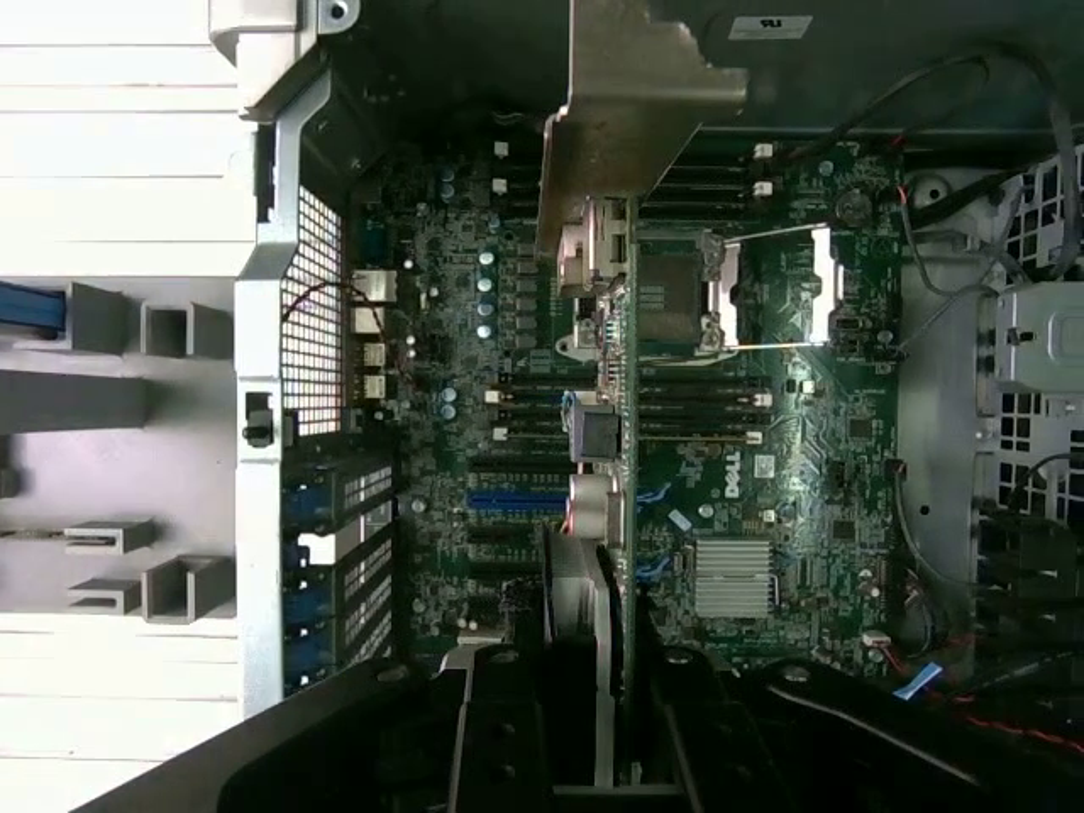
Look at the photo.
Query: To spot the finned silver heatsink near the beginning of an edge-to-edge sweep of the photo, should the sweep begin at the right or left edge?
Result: right
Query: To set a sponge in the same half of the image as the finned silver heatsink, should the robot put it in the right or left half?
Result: right
